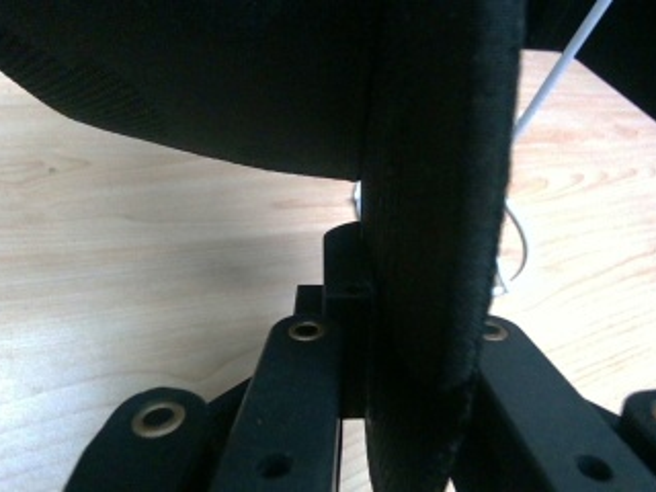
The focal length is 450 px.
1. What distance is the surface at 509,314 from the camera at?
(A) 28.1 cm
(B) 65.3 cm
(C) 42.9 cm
A
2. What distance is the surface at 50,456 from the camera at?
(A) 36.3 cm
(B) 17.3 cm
B
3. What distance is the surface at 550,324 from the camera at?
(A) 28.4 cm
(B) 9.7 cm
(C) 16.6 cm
A
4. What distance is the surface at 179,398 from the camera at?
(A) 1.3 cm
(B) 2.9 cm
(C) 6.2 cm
C
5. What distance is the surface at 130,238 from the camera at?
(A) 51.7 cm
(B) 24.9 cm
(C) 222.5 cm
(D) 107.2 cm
B
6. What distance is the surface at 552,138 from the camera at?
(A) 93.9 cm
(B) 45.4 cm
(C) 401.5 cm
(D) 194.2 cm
B
